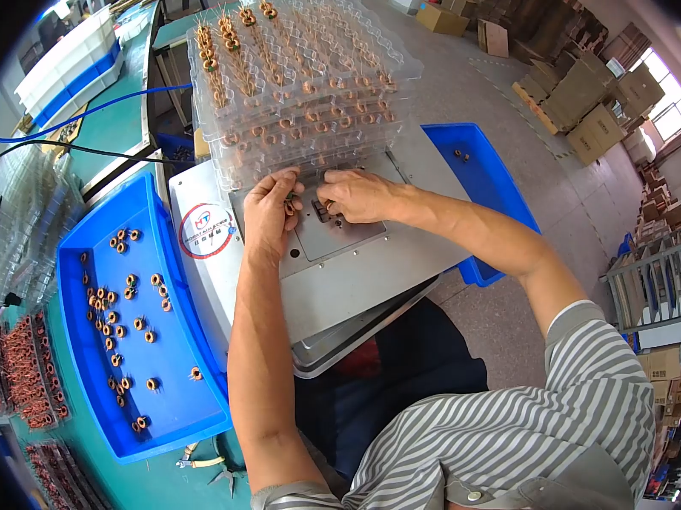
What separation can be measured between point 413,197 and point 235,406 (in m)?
0.35

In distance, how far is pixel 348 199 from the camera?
35.1cm

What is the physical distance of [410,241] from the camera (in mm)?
417

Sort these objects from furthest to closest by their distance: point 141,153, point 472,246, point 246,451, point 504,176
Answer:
point 504,176 > point 141,153 > point 472,246 > point 246,451

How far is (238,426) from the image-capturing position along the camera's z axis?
0.24 metres

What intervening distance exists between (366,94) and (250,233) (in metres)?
0.25

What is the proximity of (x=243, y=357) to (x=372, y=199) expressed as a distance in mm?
260

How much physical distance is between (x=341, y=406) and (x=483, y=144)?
76.3 centimetres

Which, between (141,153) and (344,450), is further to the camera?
(141,153)

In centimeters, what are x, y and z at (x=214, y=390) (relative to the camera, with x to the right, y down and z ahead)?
(-16.3, 16.9, 27.0)

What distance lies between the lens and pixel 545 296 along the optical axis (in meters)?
0.24

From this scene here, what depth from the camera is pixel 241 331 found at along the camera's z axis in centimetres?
28.5

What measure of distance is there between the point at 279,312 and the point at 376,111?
0.32 m

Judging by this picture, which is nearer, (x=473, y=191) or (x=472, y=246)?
(x=472, y=246)

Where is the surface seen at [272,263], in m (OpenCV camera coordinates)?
(-0.088, 0.011, 0.331)

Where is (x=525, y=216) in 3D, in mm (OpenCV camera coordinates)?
(500, -113, 576)

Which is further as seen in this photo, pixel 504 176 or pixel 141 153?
pixel 504 176

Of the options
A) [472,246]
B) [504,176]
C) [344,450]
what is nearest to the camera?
[472,246]

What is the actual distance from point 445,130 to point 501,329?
3.351ft

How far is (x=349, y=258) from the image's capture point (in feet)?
1.25

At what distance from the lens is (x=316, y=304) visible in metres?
0.36

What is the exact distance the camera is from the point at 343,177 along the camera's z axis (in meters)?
0.36

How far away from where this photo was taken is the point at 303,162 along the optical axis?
0.39 meters
